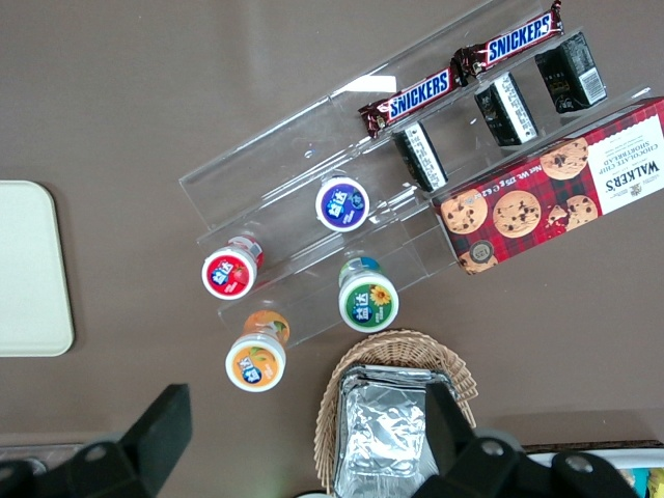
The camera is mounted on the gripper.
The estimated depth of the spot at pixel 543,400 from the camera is 64.7 cm.
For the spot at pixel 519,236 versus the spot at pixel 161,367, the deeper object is the spot at pixel 161,367.
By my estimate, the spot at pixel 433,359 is 59.8 cm from the camera.
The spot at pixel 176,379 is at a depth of 64.4 cm.
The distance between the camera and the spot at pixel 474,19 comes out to 52.2 cm.
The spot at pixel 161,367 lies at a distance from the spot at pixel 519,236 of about 53.2 cm.
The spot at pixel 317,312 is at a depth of 56.6 cm.
